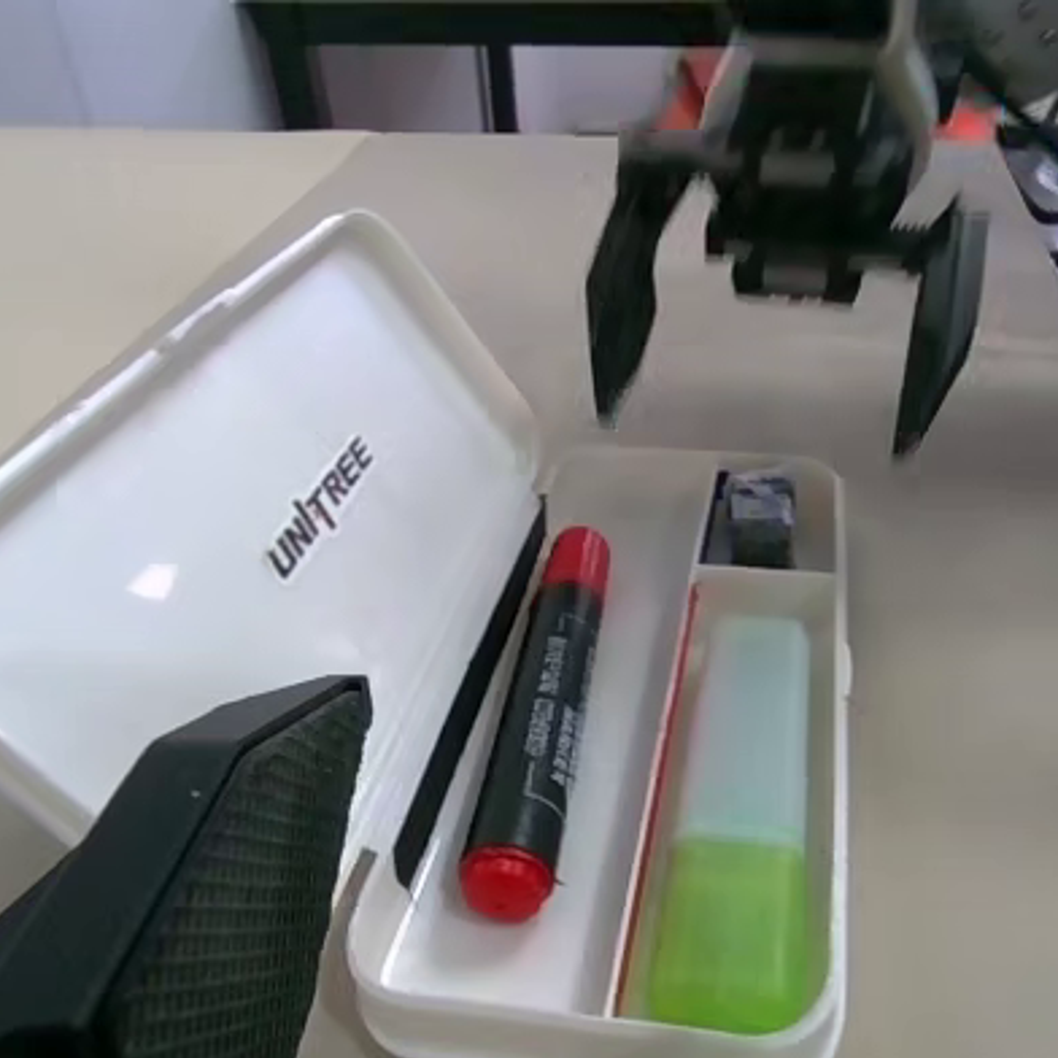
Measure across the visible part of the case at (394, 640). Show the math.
Physical span ≈ 15.5 cm
Opposite edges: (32, 438), (845, 892)
Apparent span = √((845 - 32)² + (892 - 438)²) = 931 px
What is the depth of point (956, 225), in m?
0.260
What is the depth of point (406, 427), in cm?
25.2
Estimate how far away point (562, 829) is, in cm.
20.9
